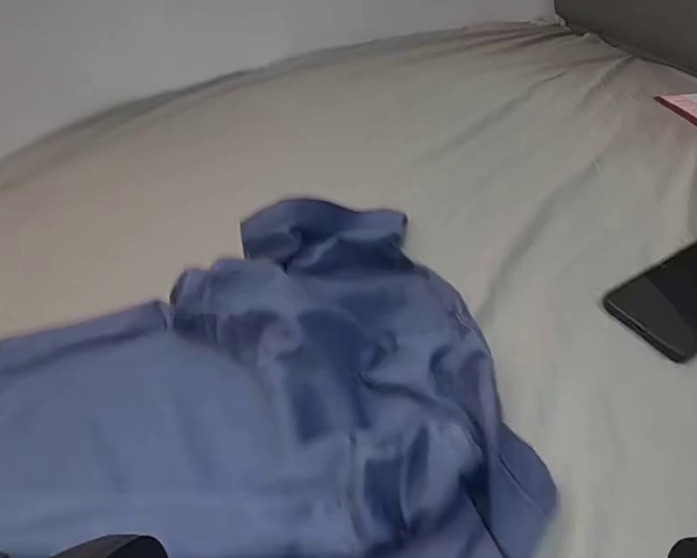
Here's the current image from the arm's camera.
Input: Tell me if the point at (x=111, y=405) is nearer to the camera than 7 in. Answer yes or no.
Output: No
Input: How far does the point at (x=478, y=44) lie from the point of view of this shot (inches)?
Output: 38.7 in
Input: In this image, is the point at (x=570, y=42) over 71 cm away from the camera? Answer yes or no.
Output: Yes
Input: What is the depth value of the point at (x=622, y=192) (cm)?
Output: 41.5 cm
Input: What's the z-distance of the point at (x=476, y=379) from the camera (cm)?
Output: 26.0 cm
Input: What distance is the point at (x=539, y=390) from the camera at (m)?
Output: 0.267 m
